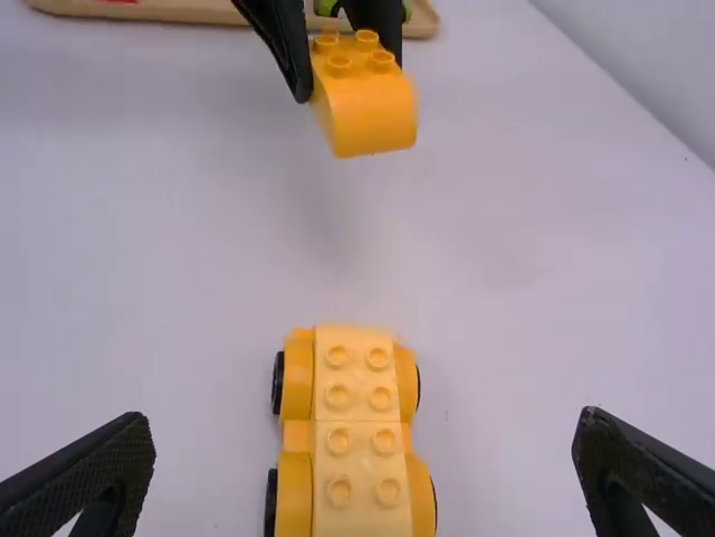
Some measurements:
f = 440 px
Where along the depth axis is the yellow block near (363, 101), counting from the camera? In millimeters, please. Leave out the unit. 151
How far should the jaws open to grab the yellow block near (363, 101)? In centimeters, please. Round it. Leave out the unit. 4
